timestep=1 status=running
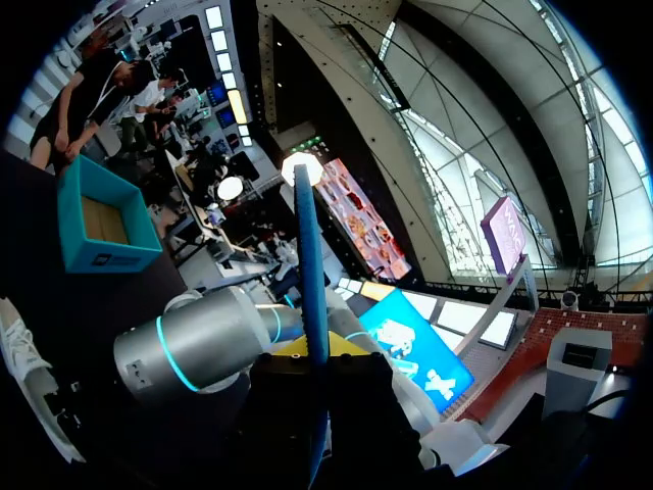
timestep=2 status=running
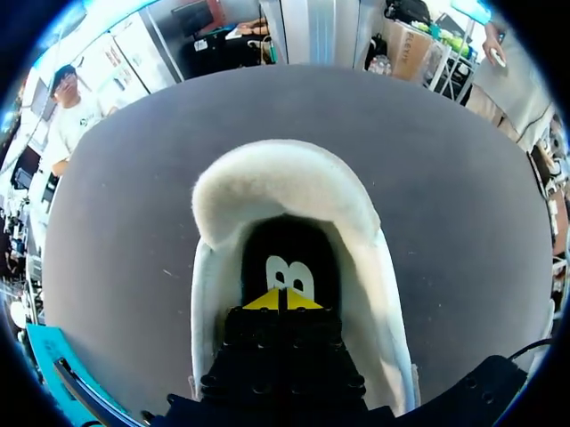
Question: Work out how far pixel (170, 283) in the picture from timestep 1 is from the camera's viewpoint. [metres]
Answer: roughly 0.76m

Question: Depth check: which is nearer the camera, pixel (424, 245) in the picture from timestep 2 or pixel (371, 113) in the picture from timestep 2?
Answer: pixel (424, 245) in the picture from timestep 2

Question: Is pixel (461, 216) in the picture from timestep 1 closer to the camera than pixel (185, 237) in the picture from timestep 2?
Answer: no

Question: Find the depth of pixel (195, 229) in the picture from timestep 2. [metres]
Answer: roughly 0.16m

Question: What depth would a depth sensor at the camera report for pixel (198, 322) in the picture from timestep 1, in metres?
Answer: roughly 0.19m

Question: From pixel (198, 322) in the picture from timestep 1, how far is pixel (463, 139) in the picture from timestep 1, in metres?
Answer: roughly 5.11m

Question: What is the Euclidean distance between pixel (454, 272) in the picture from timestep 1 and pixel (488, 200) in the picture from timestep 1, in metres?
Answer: roughly 2.39m

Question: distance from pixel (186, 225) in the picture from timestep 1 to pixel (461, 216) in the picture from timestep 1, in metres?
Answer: roughly 5.45m

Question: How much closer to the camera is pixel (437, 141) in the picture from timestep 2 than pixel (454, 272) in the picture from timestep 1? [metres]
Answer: 5.12m

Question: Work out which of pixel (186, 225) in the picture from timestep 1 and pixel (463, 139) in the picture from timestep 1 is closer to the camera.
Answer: pixel (186, 225) in the picture from timestep 1

